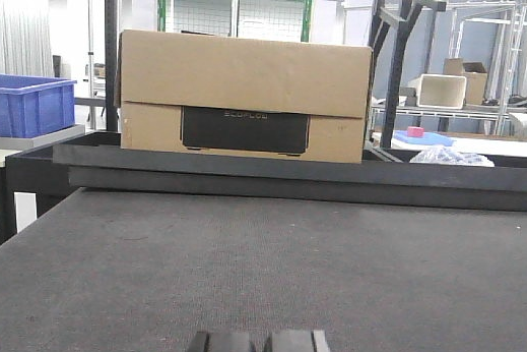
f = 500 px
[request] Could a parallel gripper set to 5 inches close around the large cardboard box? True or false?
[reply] False
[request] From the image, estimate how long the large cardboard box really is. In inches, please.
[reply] ~17.8 inches
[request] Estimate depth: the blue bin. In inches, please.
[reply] ~55.0 inches
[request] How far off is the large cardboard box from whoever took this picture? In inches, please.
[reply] ~35.9 inches
